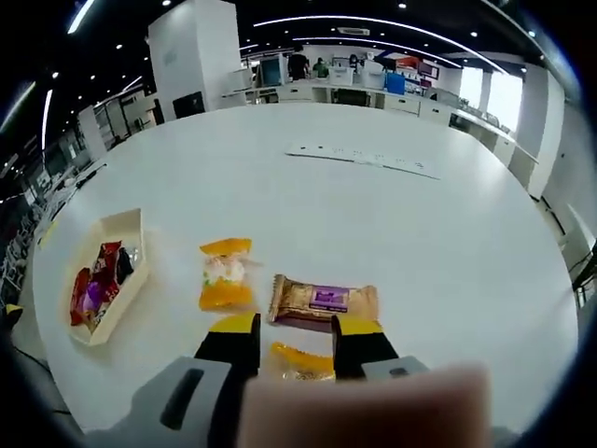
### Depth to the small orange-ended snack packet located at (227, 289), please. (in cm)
15 cm

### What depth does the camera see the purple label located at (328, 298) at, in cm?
14 cm

